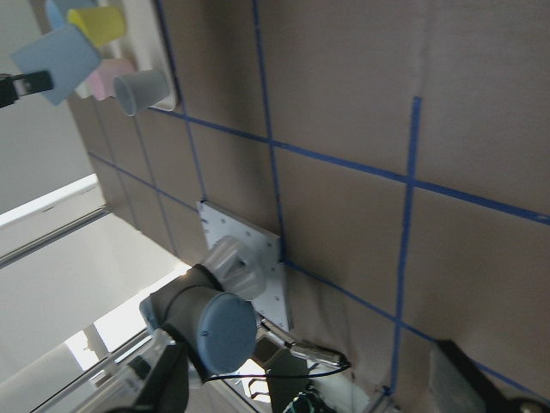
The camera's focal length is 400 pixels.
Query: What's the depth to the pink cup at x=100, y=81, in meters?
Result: 0.788 m
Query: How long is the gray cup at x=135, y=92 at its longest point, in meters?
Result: 0.098 m
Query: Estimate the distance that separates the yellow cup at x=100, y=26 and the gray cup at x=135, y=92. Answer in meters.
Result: 0.155 m
